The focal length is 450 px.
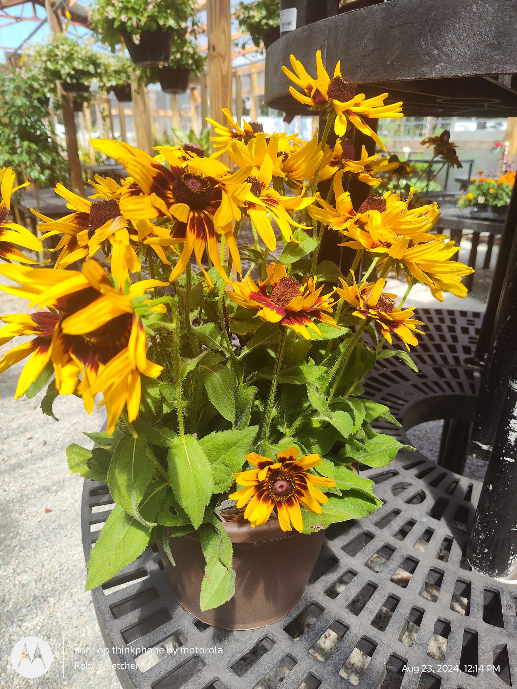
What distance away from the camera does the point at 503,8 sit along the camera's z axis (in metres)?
0.40

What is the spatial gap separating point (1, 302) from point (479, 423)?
2941mm

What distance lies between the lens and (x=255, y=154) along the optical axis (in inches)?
19.9

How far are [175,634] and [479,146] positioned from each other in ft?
31.5

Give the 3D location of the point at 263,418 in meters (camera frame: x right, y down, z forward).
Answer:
(0.01, 0.11, 0.66)

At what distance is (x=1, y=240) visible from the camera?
19.4 inches

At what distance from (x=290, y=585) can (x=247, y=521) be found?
0.50 feet

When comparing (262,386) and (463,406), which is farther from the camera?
(463,406)

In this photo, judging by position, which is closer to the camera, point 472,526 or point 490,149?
point 472,526

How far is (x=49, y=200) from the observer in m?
3.84

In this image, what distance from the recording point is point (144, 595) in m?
0.69

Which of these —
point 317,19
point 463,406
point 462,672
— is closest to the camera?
point 462,672

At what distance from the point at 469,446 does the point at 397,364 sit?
27cm

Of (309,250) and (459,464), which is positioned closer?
(309,250)

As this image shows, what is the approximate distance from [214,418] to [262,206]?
0.34 m

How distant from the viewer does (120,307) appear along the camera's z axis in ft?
1.00

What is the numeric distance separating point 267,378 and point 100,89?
4.24 m

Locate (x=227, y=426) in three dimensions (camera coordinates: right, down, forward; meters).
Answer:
(-0.05, 0.12, 0.67)

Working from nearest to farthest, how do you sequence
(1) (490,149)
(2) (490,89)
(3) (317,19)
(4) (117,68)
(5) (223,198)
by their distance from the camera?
1. (5) (223,198)
2. (2) (490,89)
3. (3) (317,19)
4. (4) (117,68)
5. (1) (490,149)

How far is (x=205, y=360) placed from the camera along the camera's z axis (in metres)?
0.54

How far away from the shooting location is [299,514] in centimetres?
52

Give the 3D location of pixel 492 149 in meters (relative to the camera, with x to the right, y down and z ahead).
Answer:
(3.56, -2.96, 6.88)

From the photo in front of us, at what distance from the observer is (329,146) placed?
75 centimetres
